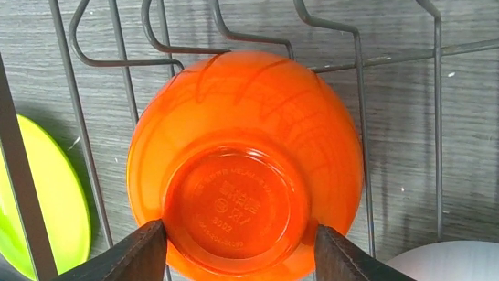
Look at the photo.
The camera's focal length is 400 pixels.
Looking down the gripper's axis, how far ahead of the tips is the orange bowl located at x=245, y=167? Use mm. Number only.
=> 9
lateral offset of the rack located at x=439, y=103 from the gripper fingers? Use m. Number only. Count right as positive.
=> +0.091
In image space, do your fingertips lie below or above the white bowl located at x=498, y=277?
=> above
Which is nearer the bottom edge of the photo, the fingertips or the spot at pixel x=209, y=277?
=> the spot at pixel x=209, y=277
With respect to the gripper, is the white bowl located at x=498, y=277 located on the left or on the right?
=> right
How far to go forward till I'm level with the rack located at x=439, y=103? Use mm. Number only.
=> 62
